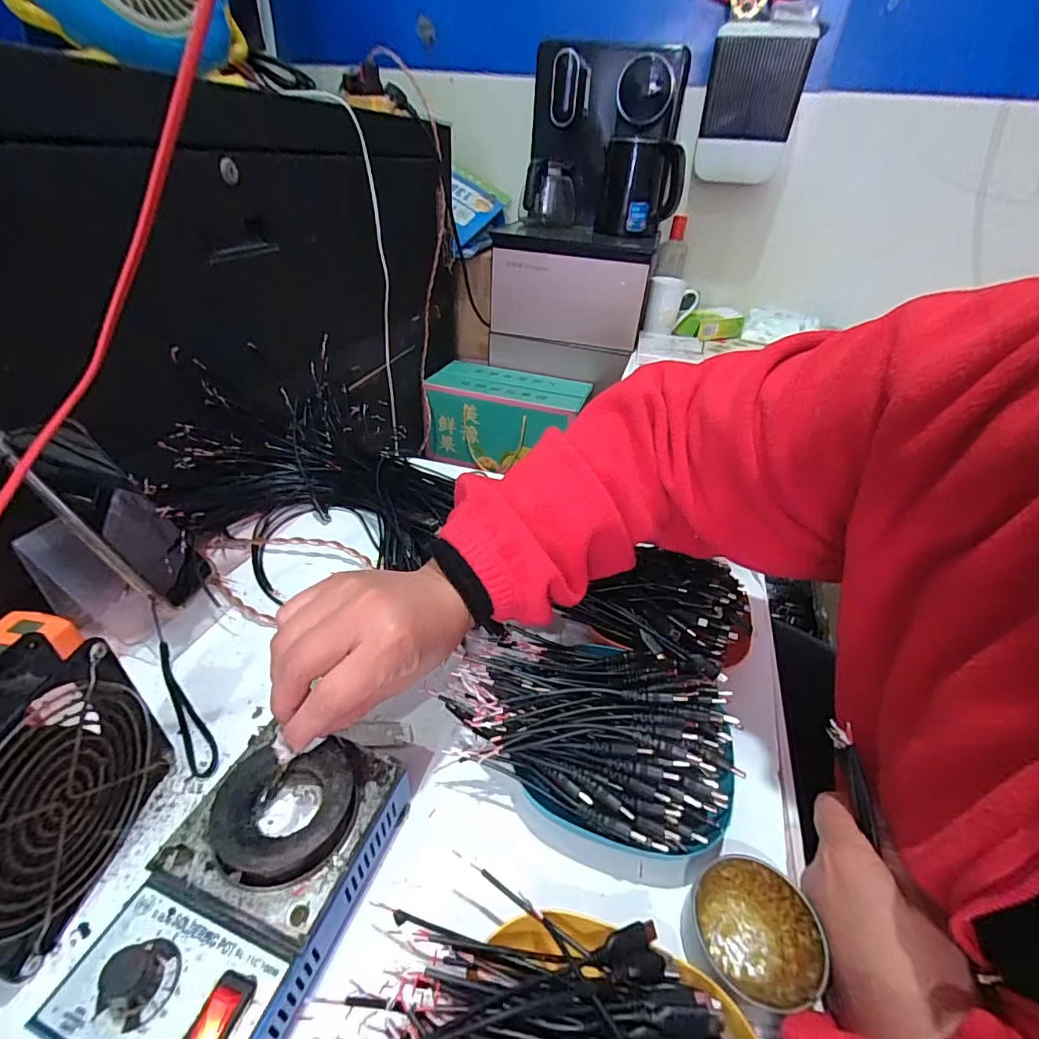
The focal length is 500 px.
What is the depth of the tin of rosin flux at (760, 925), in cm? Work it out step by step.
Endpoints: (760, 861), (761, 1008)
Real size ~ 7.8 cm
Size in the image = sqrt((761 - 760)**2 + (1008 - 861)**2) = 147 px
Depth = focal length * real size / size in the image = 500 * 7.8 / 147 = 26.5 cm
